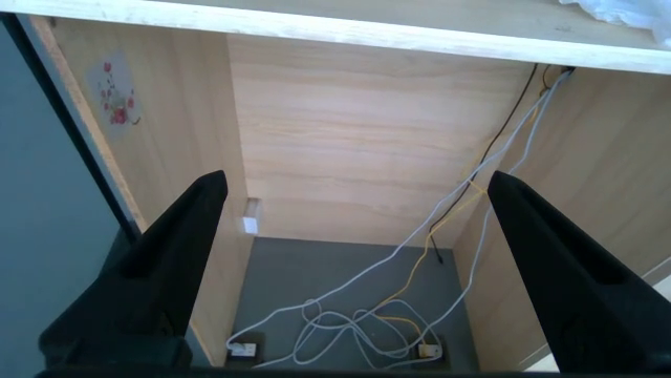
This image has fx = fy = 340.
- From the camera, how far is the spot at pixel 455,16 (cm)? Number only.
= 26.5
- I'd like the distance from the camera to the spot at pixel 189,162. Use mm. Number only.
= 594
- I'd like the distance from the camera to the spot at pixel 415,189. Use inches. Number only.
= 44.3
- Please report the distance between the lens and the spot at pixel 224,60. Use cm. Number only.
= 78.7
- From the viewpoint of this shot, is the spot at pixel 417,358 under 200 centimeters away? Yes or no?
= Yes
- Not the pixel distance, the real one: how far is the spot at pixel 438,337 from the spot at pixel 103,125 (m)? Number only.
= 1.097
